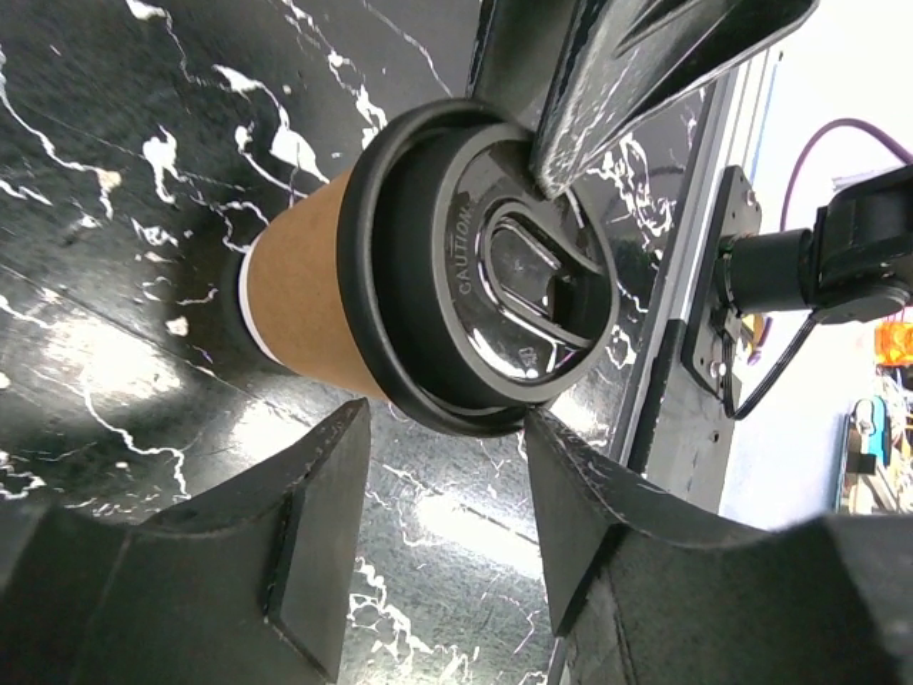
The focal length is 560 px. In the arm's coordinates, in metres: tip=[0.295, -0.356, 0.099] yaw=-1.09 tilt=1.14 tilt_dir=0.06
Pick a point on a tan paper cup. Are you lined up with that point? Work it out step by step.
Tan paper cup: pixel (307, 291)
Spot straight below the gripper: (451, 419)
Offset right in the image ≈ -0.033 m
Offset up in the image ≈ 0.033 m
Image right, in the arm's axes = (cos(yaw), sin(yaw)) = (cos(-1.09), sin(-1.09)) = (0.462, -0.887)
Image up, in the arm's axes = (-sin(yaw), cos(yaw)) = (0.887, 0.462)
Move = offset right × image right + offset up × image up = -0.033 × (0.462, -0.887) + 0.033 × (0.887, 0.462) = (0.014, 0.045) m
New position = tip + move = (0.295, -0.356) + (0.014, 0.045) = (0.309, -0.311) m
Distance to move = √(0.014² + 0.045²) = 0.047 m
Lined up (within 0.02 m)? 0.047 ≥ 0.02, so no
